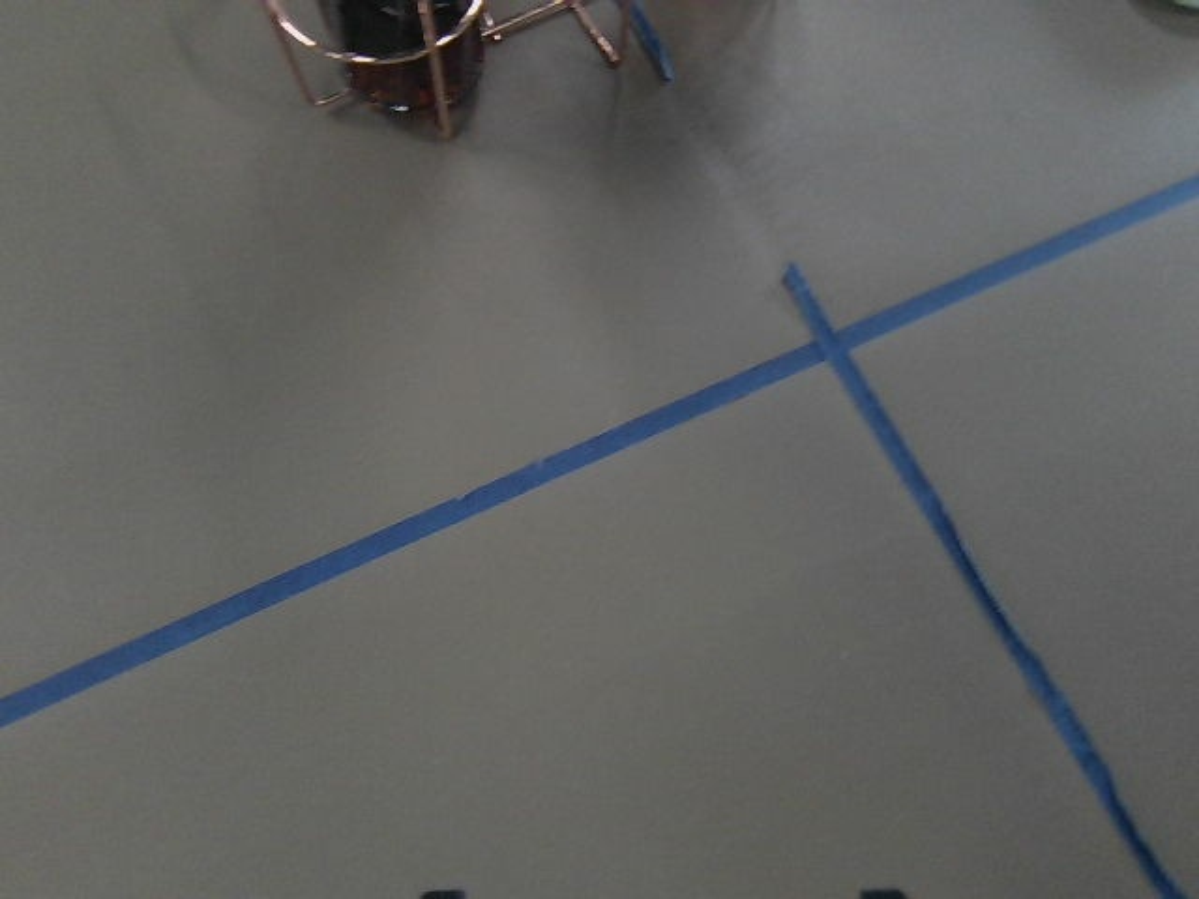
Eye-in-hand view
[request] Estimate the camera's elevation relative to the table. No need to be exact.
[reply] 333 millimeters
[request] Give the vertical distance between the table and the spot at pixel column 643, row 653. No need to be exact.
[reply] 0 millimeters
